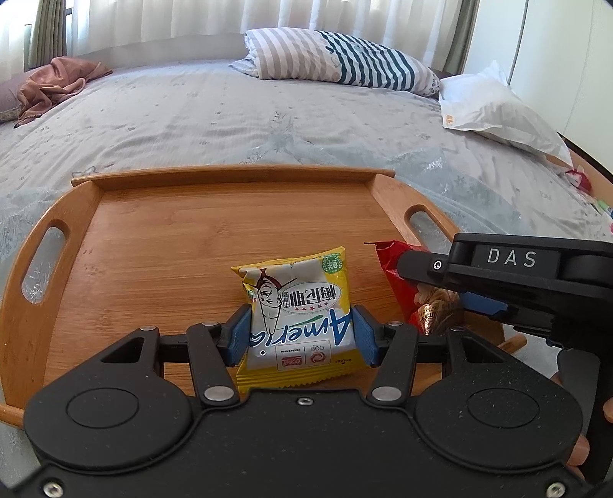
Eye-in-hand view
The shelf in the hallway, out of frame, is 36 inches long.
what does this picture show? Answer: A black two-jaw gripper at a snack packet over a wooden tray on a bed.
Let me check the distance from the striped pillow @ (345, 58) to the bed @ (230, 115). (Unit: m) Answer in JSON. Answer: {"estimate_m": 0.737}
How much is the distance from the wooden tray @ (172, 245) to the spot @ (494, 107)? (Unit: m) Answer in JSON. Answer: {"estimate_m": 0.951}
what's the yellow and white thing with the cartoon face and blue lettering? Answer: It's a small sealed snack packet.
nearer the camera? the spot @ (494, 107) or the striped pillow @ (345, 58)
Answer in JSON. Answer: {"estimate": "spot @ (494, 107)"}
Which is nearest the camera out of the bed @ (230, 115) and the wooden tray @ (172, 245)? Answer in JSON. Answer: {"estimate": "wooden tray"}
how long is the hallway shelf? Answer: 36 inches
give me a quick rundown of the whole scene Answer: A black gripper with blue pads is at a yellow and white snack packet over a wooden tray with handles, and a red wrapper sits near the tray's right side. The tray is on a bed with a light grey cover. Behind it are a striped pillow, a white bag-like item, a pinkish-brown cloth and pale curtains.
